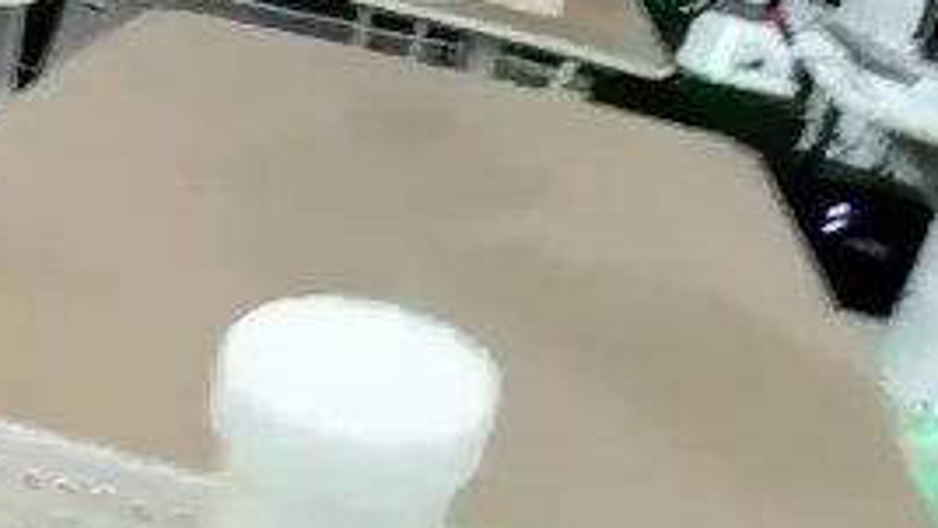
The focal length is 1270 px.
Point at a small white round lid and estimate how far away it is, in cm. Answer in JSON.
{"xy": [351, 396], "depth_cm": 21.7}
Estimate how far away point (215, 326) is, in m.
0.608
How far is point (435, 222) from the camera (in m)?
0.812
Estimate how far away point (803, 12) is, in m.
2.660
